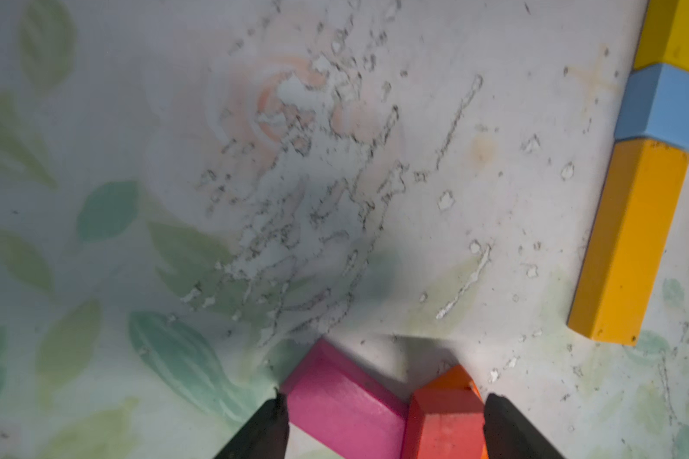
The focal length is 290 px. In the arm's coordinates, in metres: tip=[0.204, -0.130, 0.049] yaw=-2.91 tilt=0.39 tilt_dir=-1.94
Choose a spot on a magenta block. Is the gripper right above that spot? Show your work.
Magenta block: pixel (342, 414)
Going straight down, the gripper lands at: (368, 341)
Gap right in the image ≈ -0.012 m
Gap up in the image ≈ -0.022 m
Image right, in the arm's axes = (cos(yaw), sin(yaw)) = (cos(-2.91), sin(-2.91)) = (-0.973, -0.230)
Image up, in the arm's axes = (-sin(yaw), cos(yaw)) = (0.230, -0.973)
Move = gap right * image right + gap up * image up = -0.012 * (-0.973, -0.230) + (-0.022) * (0.230, -0.973) = (0.007, 0.024) m
New position = tip + move = (0.204, -0.130) + (0.007, 0.024) = (0.211, -0.106) m
Distance to move = sqrt(0.007^2 + 0.024^2) = 0.025 m
Lined up (within 0.02 m)? 0.025 >= 0.02, so no
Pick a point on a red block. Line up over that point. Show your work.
Red block: pixel (442, 427)
Going straight down, the gripper lands at: (368, 341)
Gap right in the image ≈ 0.026 m
Gap up in the image ≈ -0.025 m
Image right, in the arm's axes = (cos(yaw), sin(yaw)) = (cos(-2.91), sin(-2.91)) = (-0.973, -0.230)
Image up, in the arm's axes = (-sin(yaw), cos(yaw)) = (0.230, -0.973)
Move = gap right * image right + gap up * image up = 0.026 * (-0.973, -0.230) + (-0.025) * (0.230, -0.973) = (-0.031, 0.018) m
New position = tip + move = (0.204, -0.130) + (-0.031, 0.018) = (0.173, -0.112) m
Distance to move = sqrt((-0.031)^2 + 0.018^2) = 0.036 m
Already lined up (within 0.02 m)? 0.036 >= 0.02, so no
